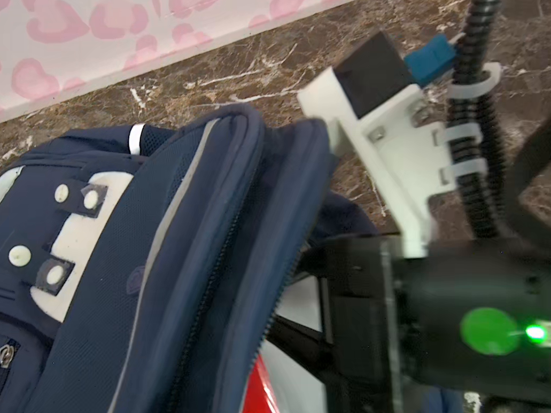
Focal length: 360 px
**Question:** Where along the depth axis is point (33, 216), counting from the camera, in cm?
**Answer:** About 27.5 cm.

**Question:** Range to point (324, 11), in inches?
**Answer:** About 21.9 in.

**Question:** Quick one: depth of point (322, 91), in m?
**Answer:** About 0.175 m.

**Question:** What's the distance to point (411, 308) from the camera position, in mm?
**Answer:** About 142 mm.

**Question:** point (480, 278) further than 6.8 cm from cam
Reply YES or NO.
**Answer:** YES.

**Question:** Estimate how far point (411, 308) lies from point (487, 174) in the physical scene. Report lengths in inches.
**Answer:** About 2.3 in.

